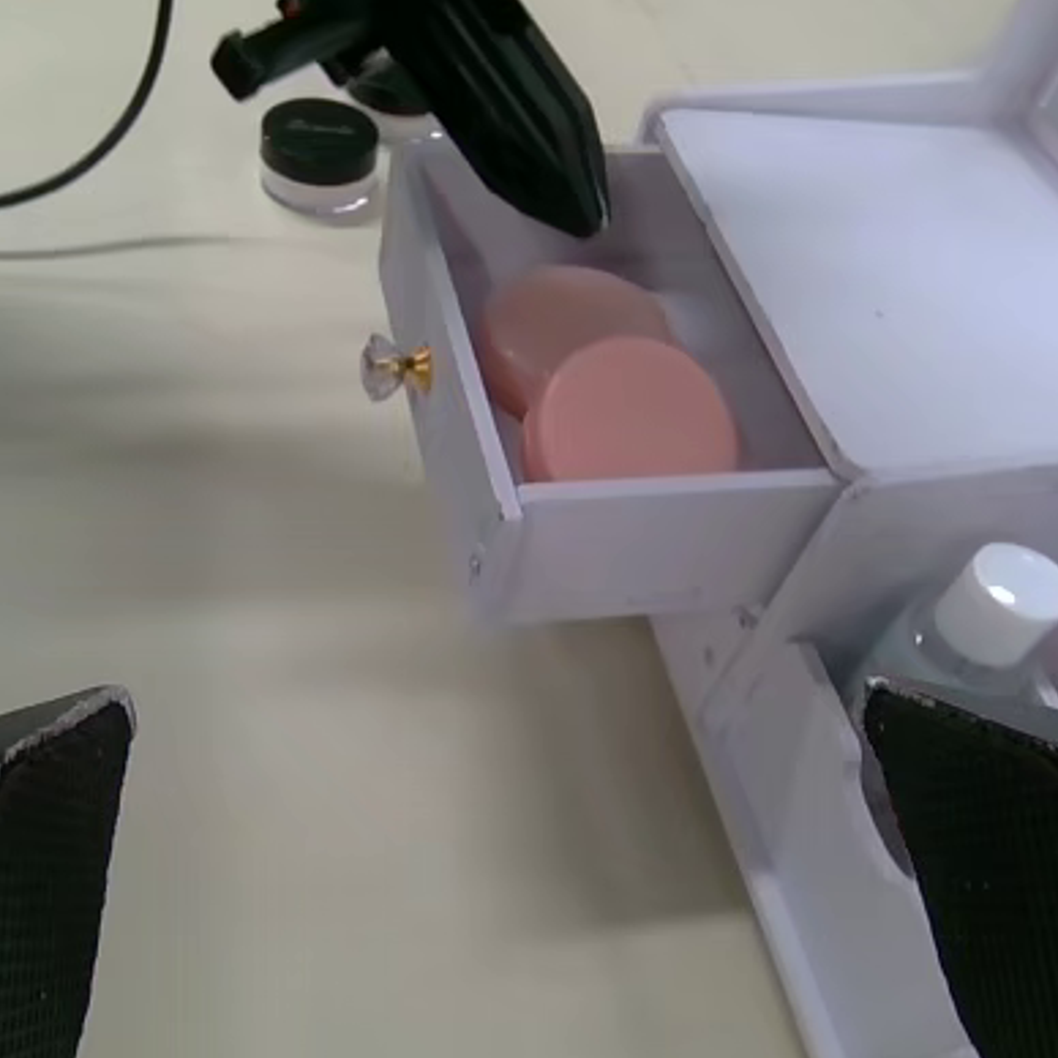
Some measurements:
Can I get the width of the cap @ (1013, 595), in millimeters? 28 millimeters.
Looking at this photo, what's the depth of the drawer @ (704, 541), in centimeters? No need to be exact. 25 centimeters.
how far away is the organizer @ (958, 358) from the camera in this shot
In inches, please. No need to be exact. 11 inches.
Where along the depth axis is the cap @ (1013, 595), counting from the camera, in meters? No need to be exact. 0.23 meters.
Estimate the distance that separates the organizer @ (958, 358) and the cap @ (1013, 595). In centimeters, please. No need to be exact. 7 centimeters.
